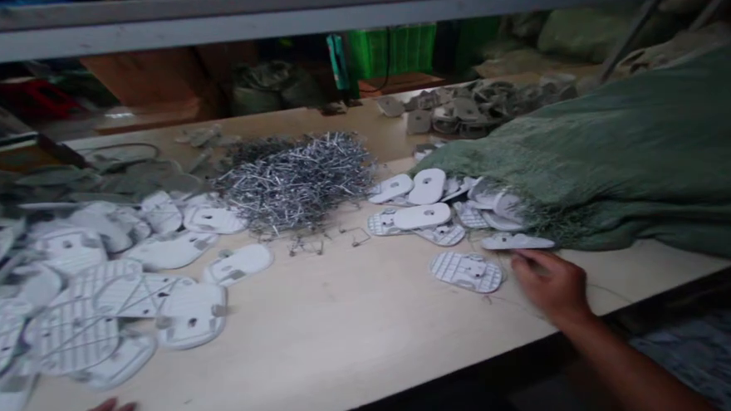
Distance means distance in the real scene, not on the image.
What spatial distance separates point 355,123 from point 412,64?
1.901 m

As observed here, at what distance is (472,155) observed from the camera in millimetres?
588

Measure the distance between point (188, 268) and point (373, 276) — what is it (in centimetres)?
35.2

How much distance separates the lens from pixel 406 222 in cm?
53.4

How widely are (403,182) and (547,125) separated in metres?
0.371

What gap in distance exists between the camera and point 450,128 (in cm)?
85.4

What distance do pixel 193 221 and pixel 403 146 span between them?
2.030ft

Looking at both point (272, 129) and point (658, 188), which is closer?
point (658, 188)

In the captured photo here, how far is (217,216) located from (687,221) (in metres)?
0.905

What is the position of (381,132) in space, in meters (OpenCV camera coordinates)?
(0.059, -0.331, 0.918)

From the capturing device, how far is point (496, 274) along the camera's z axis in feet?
1.433

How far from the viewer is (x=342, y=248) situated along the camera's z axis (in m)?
0.514

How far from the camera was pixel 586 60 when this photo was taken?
5.683ft

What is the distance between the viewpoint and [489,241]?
47.8cm

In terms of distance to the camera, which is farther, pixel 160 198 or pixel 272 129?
pixel 272 129

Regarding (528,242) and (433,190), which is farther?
(433,190)

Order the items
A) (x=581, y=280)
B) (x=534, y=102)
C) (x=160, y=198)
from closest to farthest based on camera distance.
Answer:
(x=581, y=280)
(x=160, y=198)
(x=534, y=102)

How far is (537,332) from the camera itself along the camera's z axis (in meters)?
0.368

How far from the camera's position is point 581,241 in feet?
1.492

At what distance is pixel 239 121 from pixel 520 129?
969 millimetres

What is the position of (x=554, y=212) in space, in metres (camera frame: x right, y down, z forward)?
(0.336, 0.015, 0.448)

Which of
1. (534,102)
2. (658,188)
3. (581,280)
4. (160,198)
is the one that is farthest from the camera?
(534,102)

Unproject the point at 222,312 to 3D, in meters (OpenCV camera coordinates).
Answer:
(-0.229, 0.228, 0.429)
